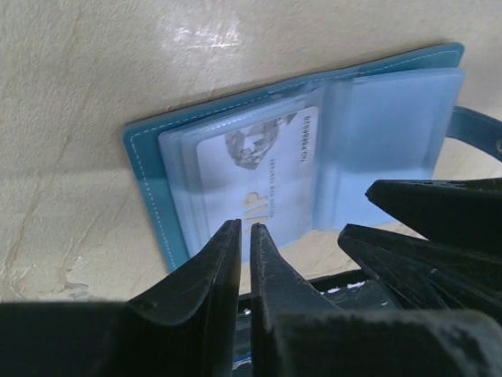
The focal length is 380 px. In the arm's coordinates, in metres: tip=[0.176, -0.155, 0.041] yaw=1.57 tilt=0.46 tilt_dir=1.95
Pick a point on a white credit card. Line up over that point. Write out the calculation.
White credit card: pixel (256, 160)
Spot straight below the gripper: (225, 192)
Error right in the image: about 0.014 m
Error up in the image: about 0.013 m
Image right, in the arm's axes = (cos(yaw), sin(yaw)) = (cos(1.57), sin(1.57)) = (0.001, 1.000)
Image up, in the arm's axes = (-sin(yaw), cos(yaw)) = (-1.000, 0.001)
Move = error right * image right + error up * image up = 0.014 * (0.001, 1.000) + 0.013 * (-1.000, 0.001) = (-0.013, 0.014) m
New position = tip + move = (0.176, -0.155) + (-0.013, 0.014) = (0.163, -0.141) m
Distance to move = sqrt((-0.013)^2 + 0.014^2) = 0.019 m
Lined up before moving (within 0.02 m)? 0.019 < 0.02, so yes
